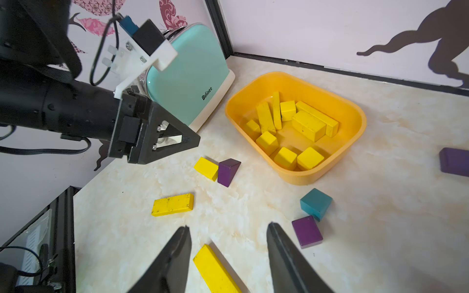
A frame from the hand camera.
Sliding a ruler held flat across the picture from its bottom edge upward, which of the thick yellow bar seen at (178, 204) or the mint-green toaster does the ruler reach first?
the thick yellow bar

If pixel rows were numbered from the bottom of the photo upward, which of the mint-green toaster or the thick yellow bar would sit on a higher-numbered row?
the mint-green toaster

A laser rangefinder at the camera fires one pulse that strikes both the yellow block seen at (218, 280) and the mint-green toaster. Does the reflection off the yellow block seen at (218, 280) come back later?
no

